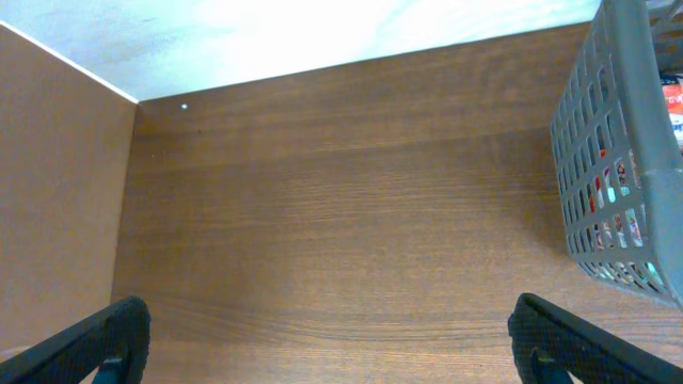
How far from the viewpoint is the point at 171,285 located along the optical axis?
1.823ft

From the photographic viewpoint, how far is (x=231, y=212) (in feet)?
1.829

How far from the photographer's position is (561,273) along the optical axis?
0.416 metres

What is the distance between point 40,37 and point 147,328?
62.3 cm

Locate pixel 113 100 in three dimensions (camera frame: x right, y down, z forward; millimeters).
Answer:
(-418, -169, 626)

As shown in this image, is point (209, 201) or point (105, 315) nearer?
point (105, 315)

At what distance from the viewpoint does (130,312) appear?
0.082 metres

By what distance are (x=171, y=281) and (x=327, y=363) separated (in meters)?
0.286

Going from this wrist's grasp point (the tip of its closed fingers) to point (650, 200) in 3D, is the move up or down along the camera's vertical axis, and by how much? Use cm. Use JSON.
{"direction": "up", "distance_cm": 3.0}

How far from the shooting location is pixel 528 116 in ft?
1.540

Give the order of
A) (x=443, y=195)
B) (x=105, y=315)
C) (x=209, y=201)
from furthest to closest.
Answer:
(x=209, y=201) → (x=443, y=195) → (x=105, y=315)

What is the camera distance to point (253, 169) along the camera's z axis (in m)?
0.566

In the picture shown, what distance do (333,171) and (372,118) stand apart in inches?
3.94

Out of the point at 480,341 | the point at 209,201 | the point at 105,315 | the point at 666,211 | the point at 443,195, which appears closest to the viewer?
the point at 105,315

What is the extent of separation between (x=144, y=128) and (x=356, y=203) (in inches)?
17.43

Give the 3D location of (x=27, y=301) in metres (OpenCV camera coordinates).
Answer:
(-0.438, 0.150, 0.476)

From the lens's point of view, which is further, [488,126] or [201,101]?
[201,101]

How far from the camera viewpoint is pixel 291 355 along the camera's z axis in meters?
0.478

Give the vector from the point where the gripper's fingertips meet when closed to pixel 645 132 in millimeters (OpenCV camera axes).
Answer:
(163, -66, 88)

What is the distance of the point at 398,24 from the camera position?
0.478 meters

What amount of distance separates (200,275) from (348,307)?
24.5cm

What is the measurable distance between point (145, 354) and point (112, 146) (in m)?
0.658

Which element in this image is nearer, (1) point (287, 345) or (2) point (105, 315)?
(2) point (105, 315)

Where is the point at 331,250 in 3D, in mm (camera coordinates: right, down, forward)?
(-16, 82, 499)

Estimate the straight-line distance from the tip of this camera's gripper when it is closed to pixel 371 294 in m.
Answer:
0.390

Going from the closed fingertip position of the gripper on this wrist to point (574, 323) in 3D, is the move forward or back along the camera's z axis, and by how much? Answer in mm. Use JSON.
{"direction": "back", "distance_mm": 21}

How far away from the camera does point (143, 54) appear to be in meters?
0.535
